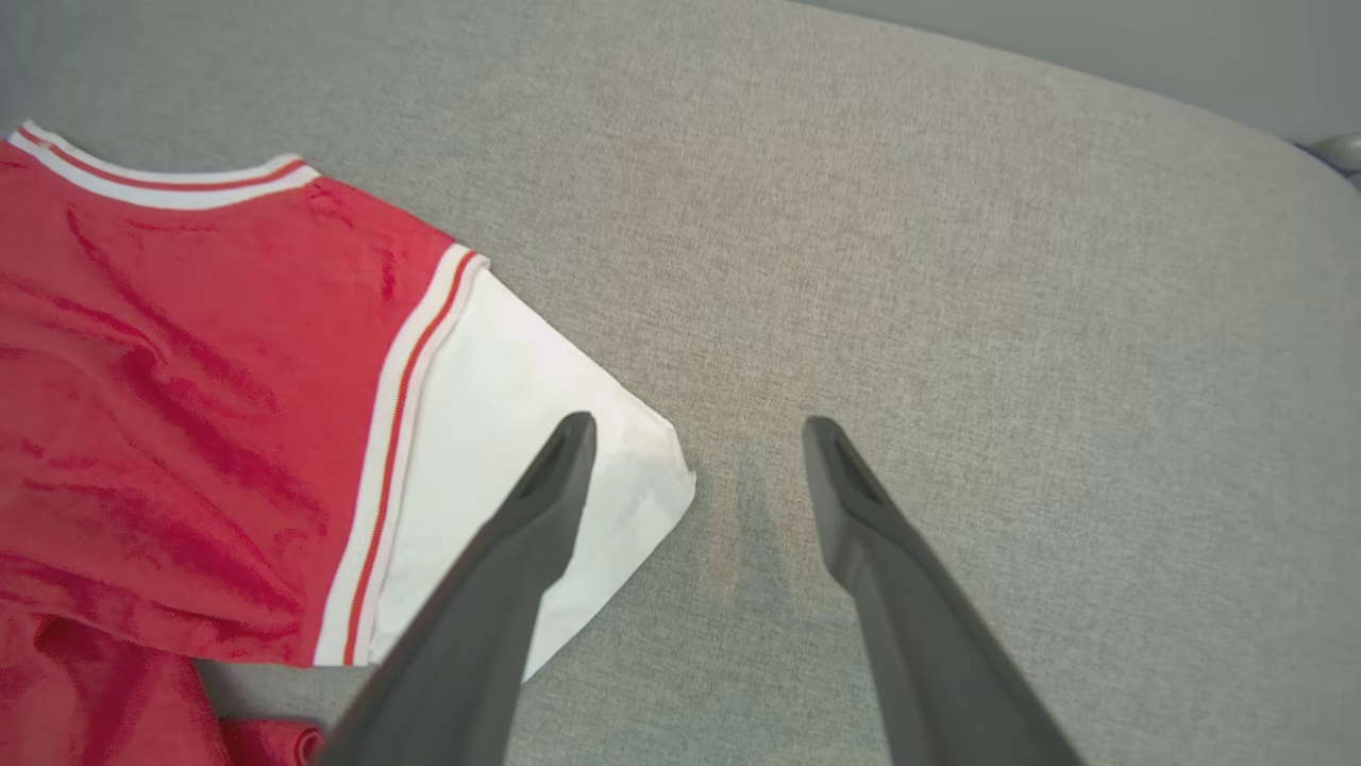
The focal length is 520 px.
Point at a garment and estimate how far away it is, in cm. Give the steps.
Pixel: (290, 389)
Edge pixels: (303, 665), (362, 191)
Size in pixels = √((362 − 303)² + (665 − 191)²) = 478 px
Real size ≈ 18.7 cm
Distance from the camera = focal length × real size ÷ size in pixels = 520 × 18.7 ÷ 478 = 20.3 cm
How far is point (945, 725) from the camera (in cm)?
5.6
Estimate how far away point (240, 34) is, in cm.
24.1
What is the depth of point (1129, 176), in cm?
23.1
